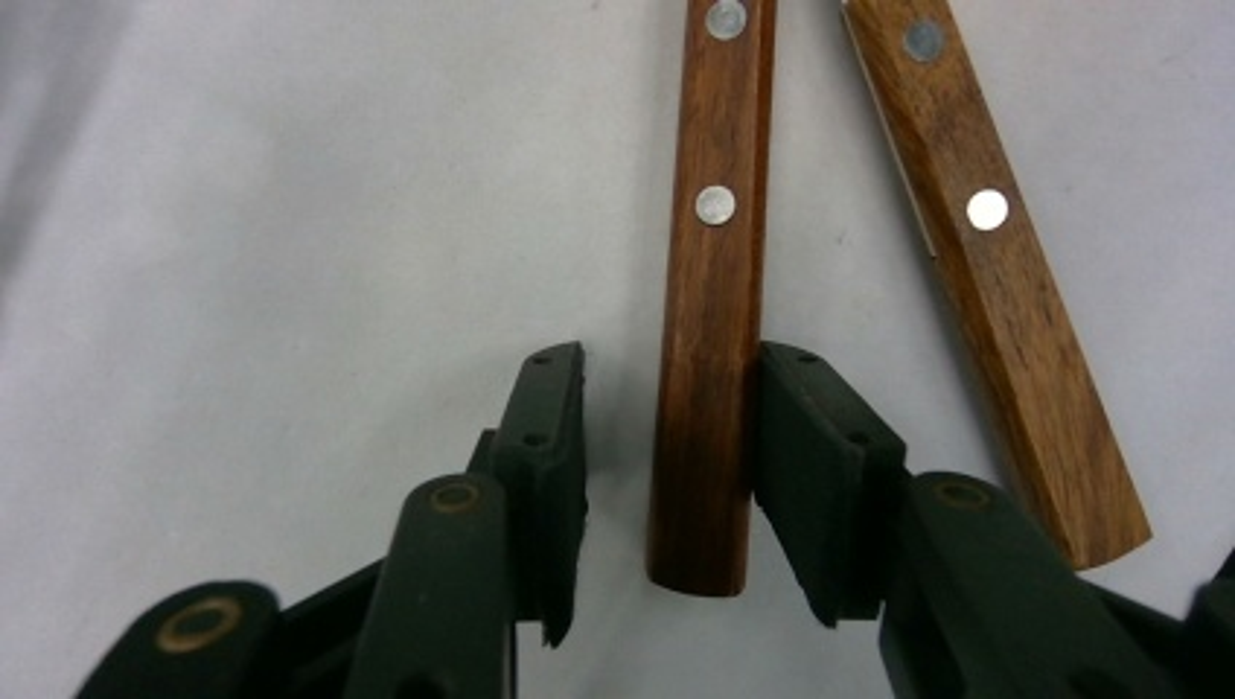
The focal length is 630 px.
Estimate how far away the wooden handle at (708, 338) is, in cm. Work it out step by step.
Real span ≈ 8.4 cm
Edges: (694, 592), (726, 42)
Span in pixels = sqrt((726 - 694)^2 + (592 - 42)^2) = 551 px
Distance = focal length * real span / span in pixels = 630 * 8.4 / 551 = 9.6 cm
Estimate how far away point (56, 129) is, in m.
0.106
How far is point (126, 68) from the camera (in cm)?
10.5
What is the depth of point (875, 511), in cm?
6.9
